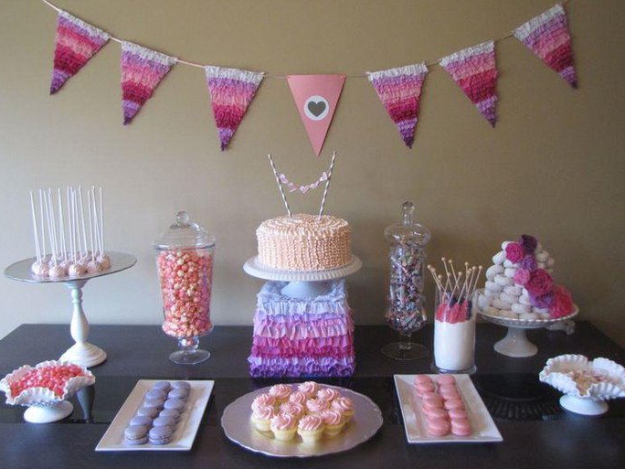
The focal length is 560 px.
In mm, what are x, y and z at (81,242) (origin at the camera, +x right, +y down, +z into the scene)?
(-689, 25, 1684)

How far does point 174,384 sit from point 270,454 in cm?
34

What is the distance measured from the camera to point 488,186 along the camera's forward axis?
1665mm

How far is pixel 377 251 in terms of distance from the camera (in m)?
1.70

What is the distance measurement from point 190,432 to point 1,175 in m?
1.05

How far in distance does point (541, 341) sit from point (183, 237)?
1.03m

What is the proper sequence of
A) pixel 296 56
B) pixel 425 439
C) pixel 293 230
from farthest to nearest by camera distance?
pixel 296 56 → pixel 293 230 → pixel 425 439

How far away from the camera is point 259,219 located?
1685mm

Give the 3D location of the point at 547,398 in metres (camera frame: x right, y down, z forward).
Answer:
(0.53, 0.37, 1.26)

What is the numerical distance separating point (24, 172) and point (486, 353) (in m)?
1.42

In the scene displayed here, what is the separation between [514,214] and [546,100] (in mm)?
341

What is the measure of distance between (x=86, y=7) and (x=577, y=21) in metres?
1.40

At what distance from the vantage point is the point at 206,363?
144 cm

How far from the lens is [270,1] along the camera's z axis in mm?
1591

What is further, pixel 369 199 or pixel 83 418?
pixel 369 199

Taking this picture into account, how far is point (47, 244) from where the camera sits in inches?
66.2

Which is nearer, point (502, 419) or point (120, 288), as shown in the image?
point (502, 419)

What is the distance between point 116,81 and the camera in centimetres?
163

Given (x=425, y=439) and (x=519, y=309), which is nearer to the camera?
(x=425, y=439)

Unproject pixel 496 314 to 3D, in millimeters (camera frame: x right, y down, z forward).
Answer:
(478, 206, 1459)

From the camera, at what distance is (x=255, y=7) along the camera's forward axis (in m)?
1.59

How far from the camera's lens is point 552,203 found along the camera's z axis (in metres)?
1.68

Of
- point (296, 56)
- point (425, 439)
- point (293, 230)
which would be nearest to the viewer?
point (425, 439)
